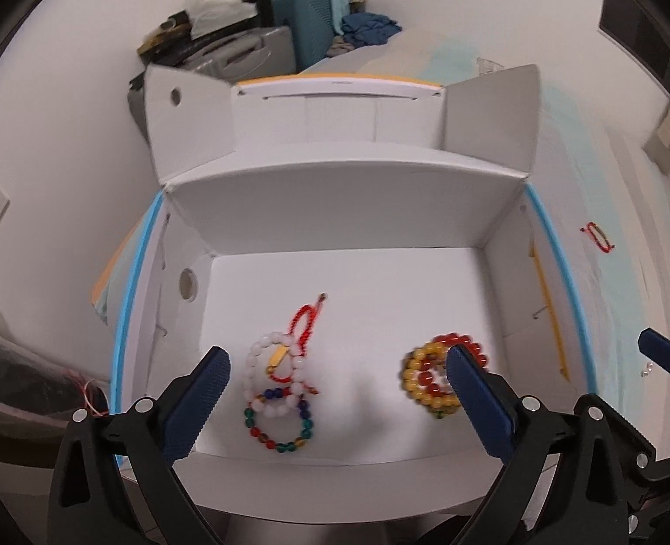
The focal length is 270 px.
Which of the point at [173, 105] and the point at [191, 94] is the camera farther from? Answer in JSON.
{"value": "point at [191, 94]"}
Tell me the distance from the camera to the white cardboard box at [339, 217]. (in centimeters) Answer in JSON.
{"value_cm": 24.6}
The point at [164, 330] closer than 10 centimetres to the lens? Answer in JSON.
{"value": false}
Which of these two is further from the camera: the point at [188, 441], the point at [214, 269]? Answer in JSON.
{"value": "point at [214, 269]"}
What distance separates the point at [361, 316] from the camera in centimeters? Answer in JSON.
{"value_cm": 25.9}
How far off is the point at [290, 269] from whoever took this picture in centimeters? Answer in JSON.
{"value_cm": 28.4}
Can you estimate how far the point at [188, 441] is from the white cardboard box at [339, 217] in centimeters? Answer in JSON.
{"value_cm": 21.6}
The point at [290, 269] to the point at [173, 105], how far in centimeters? Answer in JSON.
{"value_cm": 21.7}
